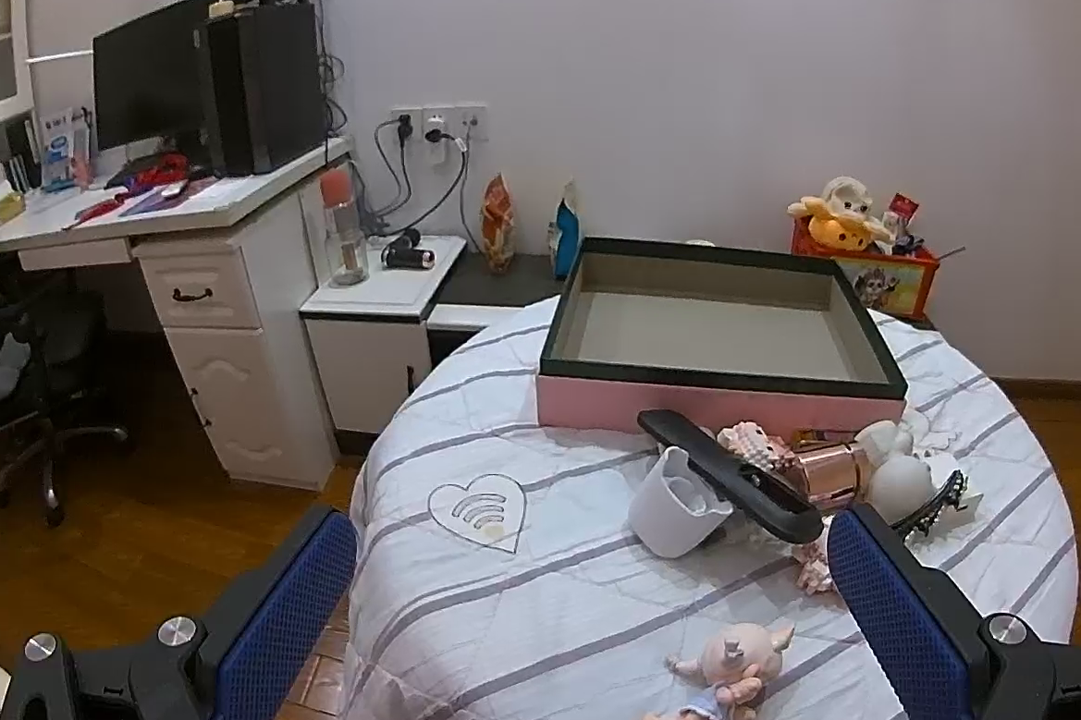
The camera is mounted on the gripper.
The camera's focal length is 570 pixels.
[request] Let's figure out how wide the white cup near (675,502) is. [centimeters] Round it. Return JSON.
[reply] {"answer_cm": 5}
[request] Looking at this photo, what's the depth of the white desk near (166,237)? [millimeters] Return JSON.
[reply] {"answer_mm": 909}
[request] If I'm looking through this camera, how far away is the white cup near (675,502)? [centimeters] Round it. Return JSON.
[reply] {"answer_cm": 32}
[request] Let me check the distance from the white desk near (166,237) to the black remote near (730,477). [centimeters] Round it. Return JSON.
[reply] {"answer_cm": 114}
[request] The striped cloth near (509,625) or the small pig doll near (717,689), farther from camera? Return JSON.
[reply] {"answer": "striped cloth"}
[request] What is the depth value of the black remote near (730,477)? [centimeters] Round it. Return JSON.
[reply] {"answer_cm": 33}
